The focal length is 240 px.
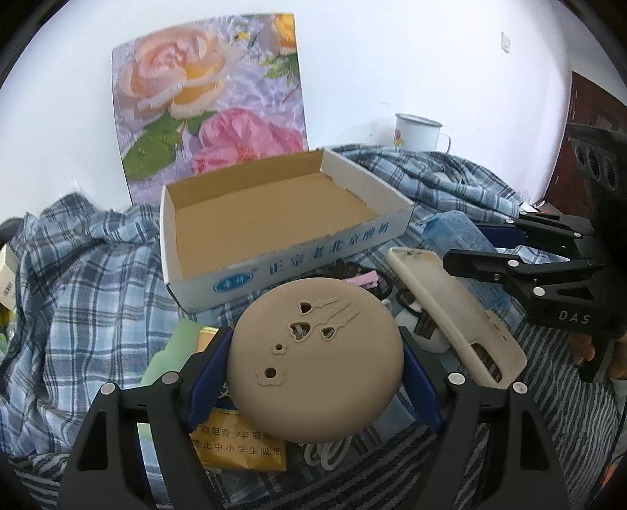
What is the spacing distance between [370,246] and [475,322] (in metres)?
0.124

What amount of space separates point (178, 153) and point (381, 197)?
286 mm

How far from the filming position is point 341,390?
8.0 centimetres

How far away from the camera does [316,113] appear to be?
1.337 feet

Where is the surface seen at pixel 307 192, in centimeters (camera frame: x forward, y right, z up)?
(30.9, -0.8, 9.5)

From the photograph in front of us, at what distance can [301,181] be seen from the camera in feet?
1.088

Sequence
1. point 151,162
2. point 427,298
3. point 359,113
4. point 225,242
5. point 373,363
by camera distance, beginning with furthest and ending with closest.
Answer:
1. point 359,113
2. point 151,162
3. point 225,242
4. point 427,298
5. point 373,363

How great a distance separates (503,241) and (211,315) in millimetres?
234

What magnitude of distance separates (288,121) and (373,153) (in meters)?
0.141

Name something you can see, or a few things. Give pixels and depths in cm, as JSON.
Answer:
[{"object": "yellow packet", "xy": [239, 451], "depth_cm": 8.8}]

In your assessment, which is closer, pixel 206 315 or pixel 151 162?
pixel 206 315

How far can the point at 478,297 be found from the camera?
0.136 m

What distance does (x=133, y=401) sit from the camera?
0.055 meters

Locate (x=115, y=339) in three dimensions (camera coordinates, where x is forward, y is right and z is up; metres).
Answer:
(0.151, -0.174, -0.066)

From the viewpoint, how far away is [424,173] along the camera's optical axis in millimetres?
319

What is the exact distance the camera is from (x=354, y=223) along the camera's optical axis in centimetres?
26.8

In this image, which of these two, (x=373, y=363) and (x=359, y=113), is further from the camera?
(x=359, y=113)

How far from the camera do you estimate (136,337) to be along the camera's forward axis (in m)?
0.155
